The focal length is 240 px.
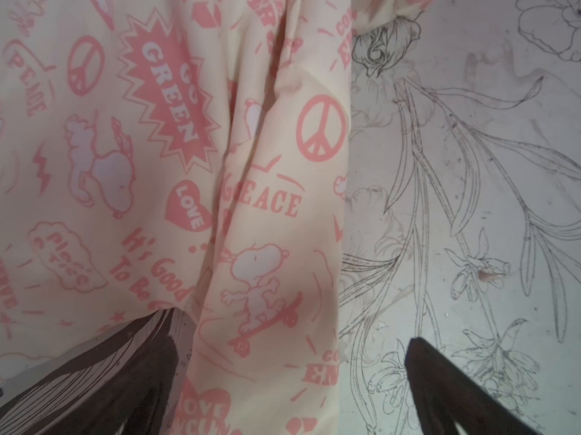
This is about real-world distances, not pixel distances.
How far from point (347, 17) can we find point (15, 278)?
23.9 centimetres

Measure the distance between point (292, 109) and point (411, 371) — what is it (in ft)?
0.39

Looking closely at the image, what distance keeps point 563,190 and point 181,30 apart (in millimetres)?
249

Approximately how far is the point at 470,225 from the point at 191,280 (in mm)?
179

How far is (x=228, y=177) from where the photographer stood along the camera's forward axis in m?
0.14

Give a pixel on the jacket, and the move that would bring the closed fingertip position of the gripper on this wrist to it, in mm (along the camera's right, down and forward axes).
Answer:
(143, 150), offset (-86, -85, 46)

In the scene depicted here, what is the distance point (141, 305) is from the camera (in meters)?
0.15

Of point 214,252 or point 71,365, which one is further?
point 71,365

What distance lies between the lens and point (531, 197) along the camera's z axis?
0.519 ft

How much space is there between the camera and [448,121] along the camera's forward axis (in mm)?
169

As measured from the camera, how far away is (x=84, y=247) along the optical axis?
14.6cm

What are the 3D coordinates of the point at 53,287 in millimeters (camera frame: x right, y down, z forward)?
(-140, 39, 145)

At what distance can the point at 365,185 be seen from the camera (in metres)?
0.17

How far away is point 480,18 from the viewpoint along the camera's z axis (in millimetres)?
175

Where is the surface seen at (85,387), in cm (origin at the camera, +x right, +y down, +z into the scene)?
(-13.9, 10.8, 16.7)

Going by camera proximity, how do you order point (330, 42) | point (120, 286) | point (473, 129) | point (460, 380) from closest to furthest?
point (460, 380) → point (330, 42) → point (120, 286) → point (473, 129)

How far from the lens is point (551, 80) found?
166 millimetres

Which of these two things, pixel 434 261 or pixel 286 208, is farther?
pixel 434 261
